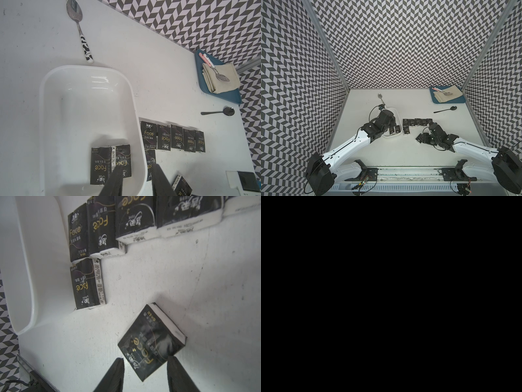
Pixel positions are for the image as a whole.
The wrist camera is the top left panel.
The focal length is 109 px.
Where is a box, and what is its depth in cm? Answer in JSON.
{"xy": [84, 67], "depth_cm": 22.2}
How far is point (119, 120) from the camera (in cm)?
28.5
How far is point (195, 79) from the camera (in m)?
0.50
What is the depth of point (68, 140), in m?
0.23
